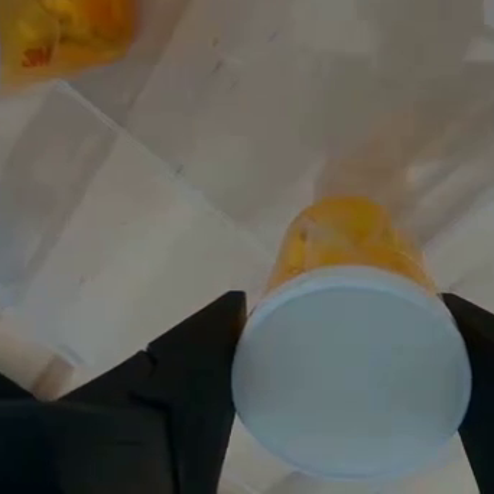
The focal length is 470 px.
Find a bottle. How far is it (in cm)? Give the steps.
Location: (350, 353)
Edges: (260, 299), (470, 397)
Size in pixels = sqrt((470 - 260)^2 + (397 - 299)^2) = 232 px
True size ≈ 4.1 cm
Distance = focal length * true size / size in pixels = 470 * 4.1 / 232 = 8.3 cm
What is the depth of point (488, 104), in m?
0.141
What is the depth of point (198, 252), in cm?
18.9
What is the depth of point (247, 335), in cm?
8.2
